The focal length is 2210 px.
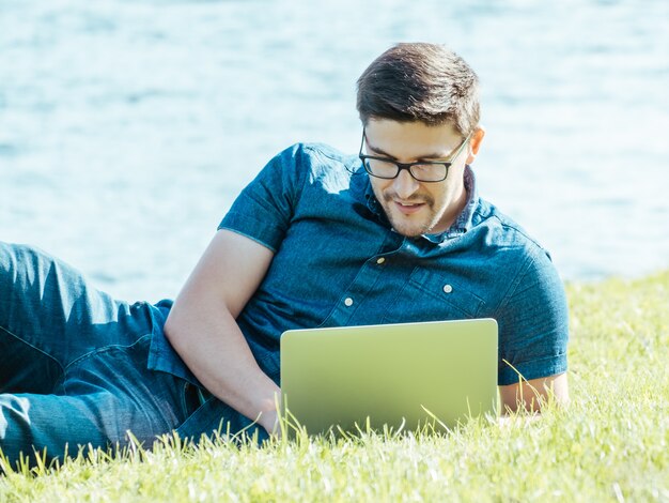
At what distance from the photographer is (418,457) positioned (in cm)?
571

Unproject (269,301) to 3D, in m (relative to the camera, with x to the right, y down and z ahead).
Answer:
(-0.22, 0.17, 7.69)

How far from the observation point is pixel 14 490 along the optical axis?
19.0ft

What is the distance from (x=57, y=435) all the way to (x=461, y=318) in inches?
61.4

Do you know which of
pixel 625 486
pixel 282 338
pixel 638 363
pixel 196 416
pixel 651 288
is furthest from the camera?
pixel 651 288

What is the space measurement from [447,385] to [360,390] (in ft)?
0.87

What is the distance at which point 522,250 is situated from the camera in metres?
7.51

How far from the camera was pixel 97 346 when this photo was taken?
7.57m

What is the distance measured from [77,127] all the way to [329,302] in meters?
25.6

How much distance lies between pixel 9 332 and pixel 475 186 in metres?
1.71

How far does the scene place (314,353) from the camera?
6.26 m

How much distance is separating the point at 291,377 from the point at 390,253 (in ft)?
4.16

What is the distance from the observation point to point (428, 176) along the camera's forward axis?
7.29 meters

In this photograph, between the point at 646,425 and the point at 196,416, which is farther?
the point at 196,416

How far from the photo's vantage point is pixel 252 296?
779 cm

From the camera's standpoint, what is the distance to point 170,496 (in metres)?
5.32

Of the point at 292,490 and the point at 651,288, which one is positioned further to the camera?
the point at 651,288

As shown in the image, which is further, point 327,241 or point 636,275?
point 636,275

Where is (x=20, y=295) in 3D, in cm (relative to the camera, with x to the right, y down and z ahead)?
(-106, 15, 746)

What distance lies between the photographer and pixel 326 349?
627 cm

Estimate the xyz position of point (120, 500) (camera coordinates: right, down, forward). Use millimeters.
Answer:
(-516, 599, 5328)

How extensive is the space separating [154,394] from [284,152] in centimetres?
107

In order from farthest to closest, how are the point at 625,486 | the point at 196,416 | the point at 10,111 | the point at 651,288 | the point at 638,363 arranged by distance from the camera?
the point at 10,111, the point at 651,288, the point at 638,363, the point at 196,416, the point at 625,486
